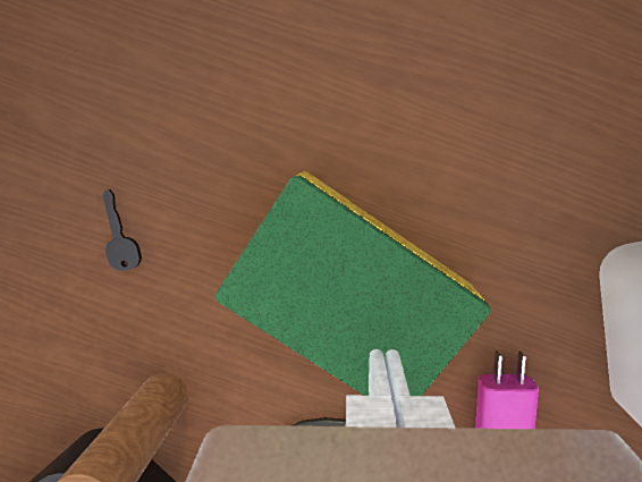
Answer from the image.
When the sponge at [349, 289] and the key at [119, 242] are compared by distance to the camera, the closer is the sponge.
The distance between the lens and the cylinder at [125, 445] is 19.6 centimeters.
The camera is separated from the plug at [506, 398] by 21.9 centimeters.
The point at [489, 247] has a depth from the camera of 21.7 centimeters.
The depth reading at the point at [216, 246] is 23.0 centimeters.
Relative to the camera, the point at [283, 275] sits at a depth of 19.5 centimeters.
